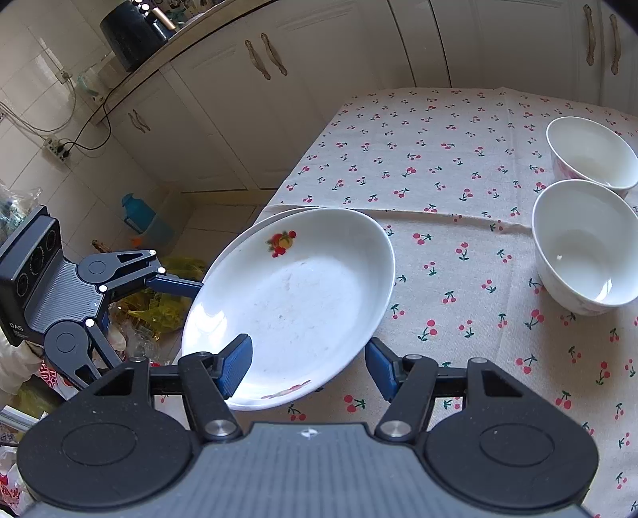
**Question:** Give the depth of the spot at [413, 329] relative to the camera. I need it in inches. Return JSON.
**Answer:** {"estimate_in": 8.5}

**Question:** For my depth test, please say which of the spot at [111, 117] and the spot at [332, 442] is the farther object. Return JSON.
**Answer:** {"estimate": "spot at [111, 117]"}

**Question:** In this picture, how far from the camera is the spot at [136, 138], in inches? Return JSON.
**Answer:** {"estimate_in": 48.8}

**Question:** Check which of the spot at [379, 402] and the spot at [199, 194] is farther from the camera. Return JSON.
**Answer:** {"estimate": "spot at [199, 194]"}

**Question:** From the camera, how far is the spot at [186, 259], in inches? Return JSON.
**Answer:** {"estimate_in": 46.0}

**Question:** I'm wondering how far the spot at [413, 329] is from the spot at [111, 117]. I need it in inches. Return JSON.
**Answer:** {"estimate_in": 66.3}

